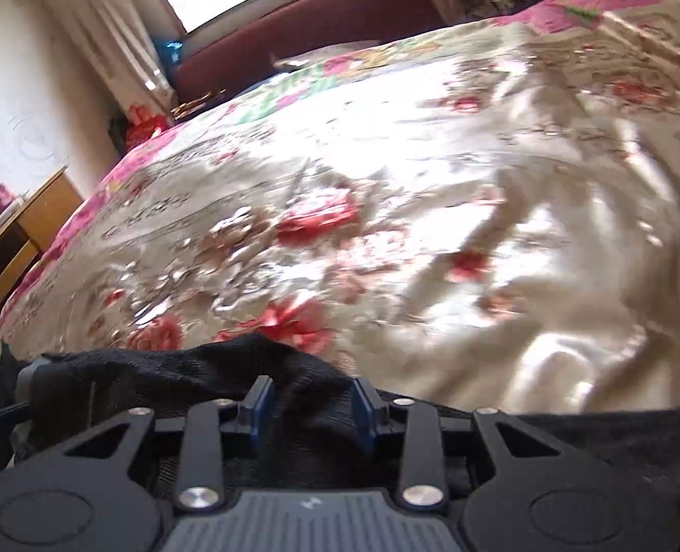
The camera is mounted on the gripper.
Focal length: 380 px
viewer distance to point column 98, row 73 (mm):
1876
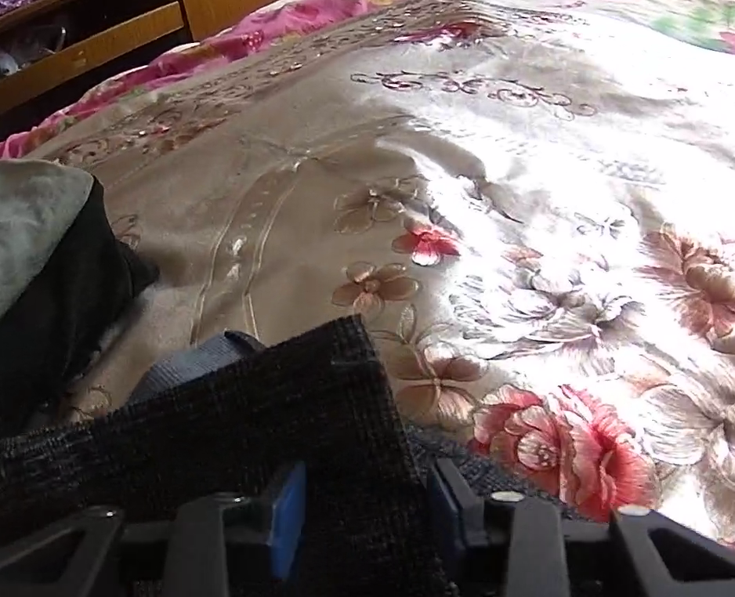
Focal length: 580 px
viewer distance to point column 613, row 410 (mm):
225
